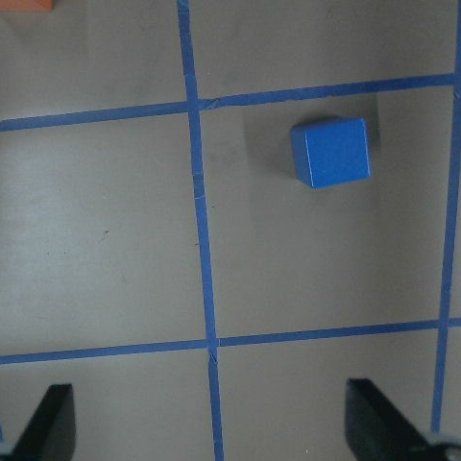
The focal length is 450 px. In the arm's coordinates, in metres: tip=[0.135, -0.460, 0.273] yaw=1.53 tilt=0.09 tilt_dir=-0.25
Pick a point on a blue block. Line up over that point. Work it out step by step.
Blue block: pixel (330, 148)
Spot straight below the gripper: (191, 232)
Error right in the image ≈ 0.114 m
Error up in the image ≈ 0.079 m
Image right, in the arm's axes = (cos(yaw), sin(yaw)) = (cos(1.53), sin(1.53)) = (0.041, 0.999)
Image up, in the arm's axes = (-sin(yaw), cos(yaw)) = (-0.999, 0.041)
Move = error right × image right + error up × image up = 0.114 × (0.041, 0.999) + 0.079 × (-0.999, 0.041) = (-0.074, 0.117) m
Goal = tip + move = (0.135, -0.460) + (-0.074, 0.117) = (0.061, -0.343) m
Length of the move = √((-0.074)² + 0.117²) = 0.138 m
Lined up before the move (within 0.02 m)? 0.138 ≥ 0.02, so no
